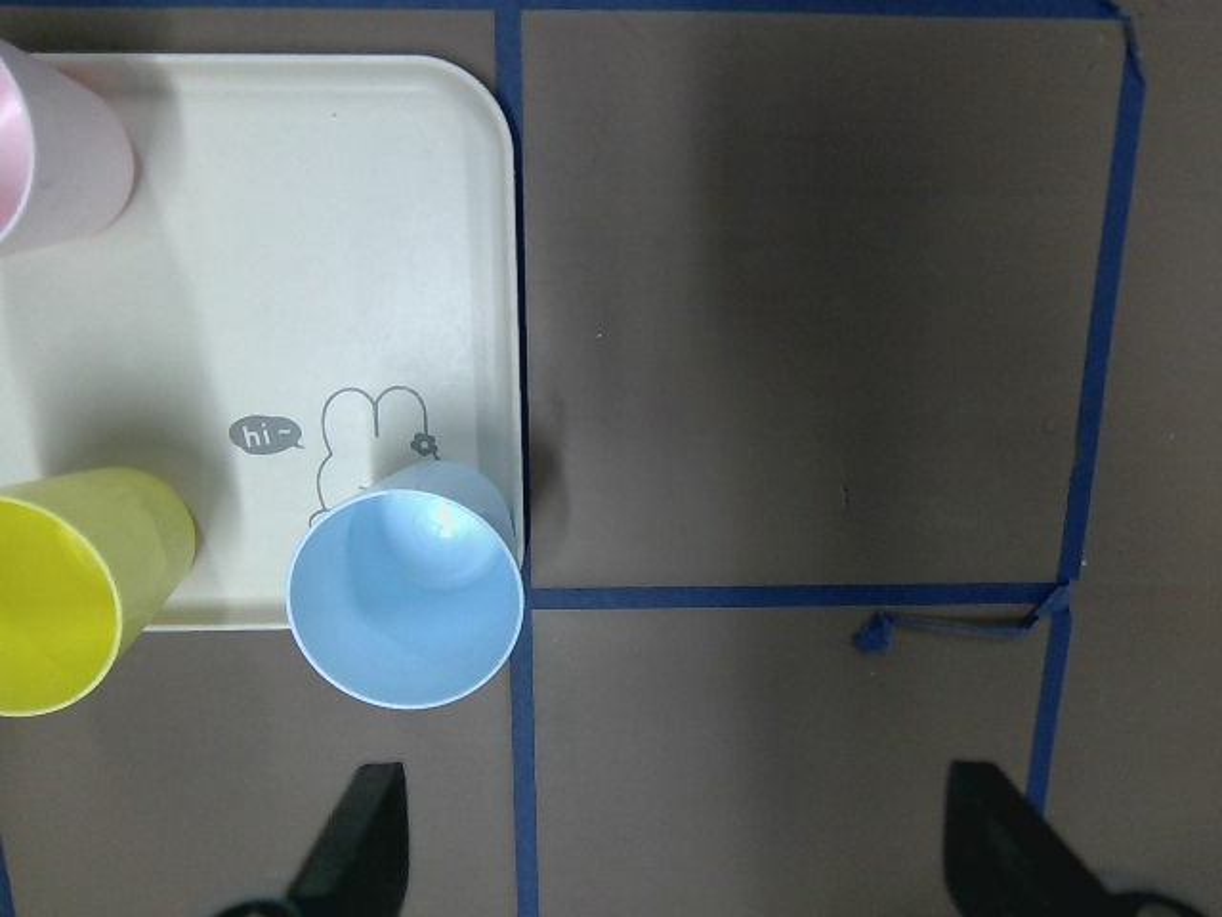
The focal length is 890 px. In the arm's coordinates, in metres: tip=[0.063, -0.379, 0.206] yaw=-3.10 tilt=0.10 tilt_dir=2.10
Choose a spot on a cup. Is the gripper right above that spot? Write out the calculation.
Cup: pixel (96, 543)
Spot straight below the gripper: (624, 497)
Gap right in the picture: about -0.173 m
Gap up in the picture: about 0.010 m, after correcting for the viewing angle (in raw pixels, the point is below the landing spot)
Picture right, in the arm's axes = (cos(yaw), sin(yaw)) = (cos(-3.10), sin(-3.10)) = (-0.999, -0.042)
Picture up, in the arm's axes = (-sin(yaw), cos(yaw)) = (0.042, -0.999)
Move = gap right * picture right + gap up * picture up = -0.173 * (-0.999, -0.042) + 0.010 * (0.042, -0.999) = (0.173, -0.003) m
New position = tip + move = (0.063, -0.379) + (0.173, -0.003) = (0.236, -0.382) m
Length of the move = sqrt(0.173^2 + (-0.003)^2) = 0.173 m
Lined up (within 0.02 m)? 0.173 >= 0.02, so no
